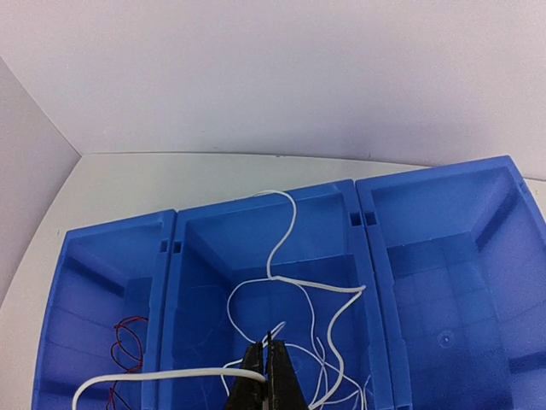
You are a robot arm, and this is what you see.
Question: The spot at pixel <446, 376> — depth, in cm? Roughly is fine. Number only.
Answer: 21

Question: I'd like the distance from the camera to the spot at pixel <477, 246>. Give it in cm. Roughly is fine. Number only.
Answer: 26

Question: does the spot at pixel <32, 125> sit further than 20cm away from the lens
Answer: yes

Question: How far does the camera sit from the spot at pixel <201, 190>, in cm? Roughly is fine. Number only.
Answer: 42

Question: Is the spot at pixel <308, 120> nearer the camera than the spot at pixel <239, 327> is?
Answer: no

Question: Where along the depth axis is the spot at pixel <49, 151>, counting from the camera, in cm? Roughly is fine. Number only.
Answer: 51

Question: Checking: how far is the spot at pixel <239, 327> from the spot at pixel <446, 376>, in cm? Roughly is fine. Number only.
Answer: 21

